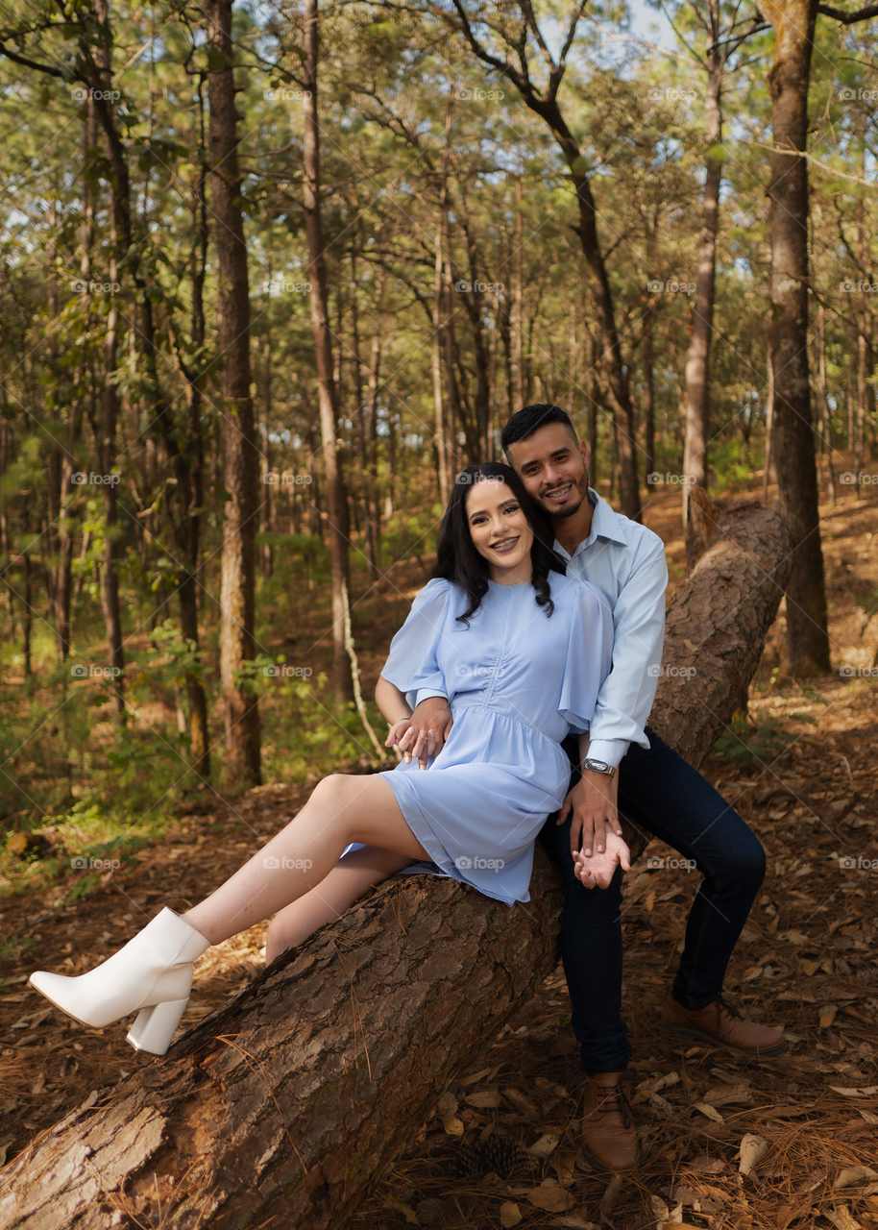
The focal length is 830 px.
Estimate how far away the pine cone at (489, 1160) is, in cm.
222.9
